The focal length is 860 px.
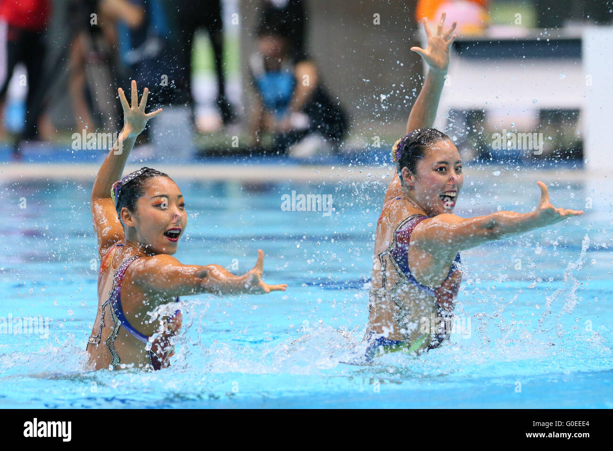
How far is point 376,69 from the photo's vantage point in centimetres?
1396

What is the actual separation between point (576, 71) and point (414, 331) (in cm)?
897

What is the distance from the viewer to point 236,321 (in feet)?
16.4

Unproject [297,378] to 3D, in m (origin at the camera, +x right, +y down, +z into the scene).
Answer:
(-0.03, 0.60, 3.36)

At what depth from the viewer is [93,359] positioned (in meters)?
3.28

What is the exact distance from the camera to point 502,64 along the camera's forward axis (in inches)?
452

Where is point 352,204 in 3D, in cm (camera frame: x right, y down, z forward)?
(51, -23, 960)

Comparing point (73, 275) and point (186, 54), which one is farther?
point (186, 54)

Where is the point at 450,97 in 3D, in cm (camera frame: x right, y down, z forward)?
(183, -163, 1098)

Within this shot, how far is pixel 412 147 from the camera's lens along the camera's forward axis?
126 inches

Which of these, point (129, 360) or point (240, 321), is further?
point (240, 321)

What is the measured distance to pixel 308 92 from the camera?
11781 millimetres

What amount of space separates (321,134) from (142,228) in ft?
30.2

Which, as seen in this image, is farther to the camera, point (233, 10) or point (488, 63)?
point (233, 10)

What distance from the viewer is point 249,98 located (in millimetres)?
13016

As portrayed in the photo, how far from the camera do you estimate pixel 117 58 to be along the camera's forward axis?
1198cm

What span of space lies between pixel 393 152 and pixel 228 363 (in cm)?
110

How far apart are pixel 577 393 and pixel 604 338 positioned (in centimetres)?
105

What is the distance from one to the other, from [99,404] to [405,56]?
11.4 meters

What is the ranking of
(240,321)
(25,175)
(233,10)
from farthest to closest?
1. (233,10)
2. (25,175)
3. (240,321)

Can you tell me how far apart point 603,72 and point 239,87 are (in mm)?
5662

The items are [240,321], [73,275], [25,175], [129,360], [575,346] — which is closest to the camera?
[129,360]

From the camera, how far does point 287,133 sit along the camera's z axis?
476 inches
